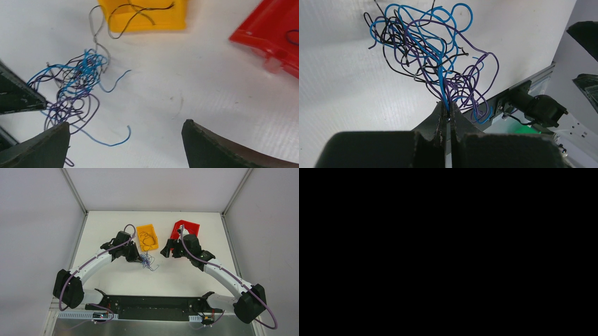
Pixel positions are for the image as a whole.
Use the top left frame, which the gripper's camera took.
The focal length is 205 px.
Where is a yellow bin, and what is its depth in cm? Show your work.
Pixel: (116, 17)
Edge pixels: (101, 8), (186, 8)
Span in the image = 186 − 101 = 85 px
Physical span ≈ 12.1 cm
Distance from the camera = focal length × physical span ÷ span in the image = 205 × 12.1 ÷ 85 = 29.2 cm
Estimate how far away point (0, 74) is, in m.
0.221
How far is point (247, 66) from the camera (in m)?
0.258
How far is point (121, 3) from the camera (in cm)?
31.8
